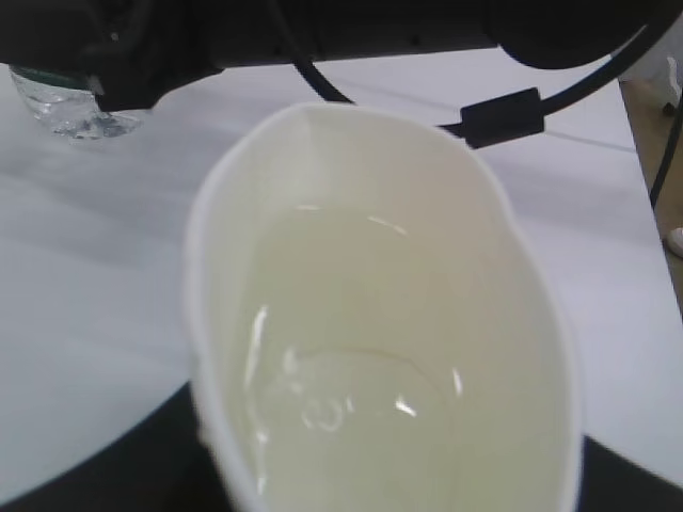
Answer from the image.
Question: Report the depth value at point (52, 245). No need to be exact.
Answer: 24 centimetres

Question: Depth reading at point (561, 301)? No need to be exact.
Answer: 25 centimetres

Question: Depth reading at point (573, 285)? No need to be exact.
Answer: 25 centimetres

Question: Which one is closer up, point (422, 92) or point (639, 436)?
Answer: point (639, 436)

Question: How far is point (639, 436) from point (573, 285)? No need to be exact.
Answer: 7 centimetres

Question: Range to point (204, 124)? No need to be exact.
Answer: 31 centimetres

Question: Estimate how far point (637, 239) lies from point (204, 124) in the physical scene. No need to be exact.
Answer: 25 centimetres

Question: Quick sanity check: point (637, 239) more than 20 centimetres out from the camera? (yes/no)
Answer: yes

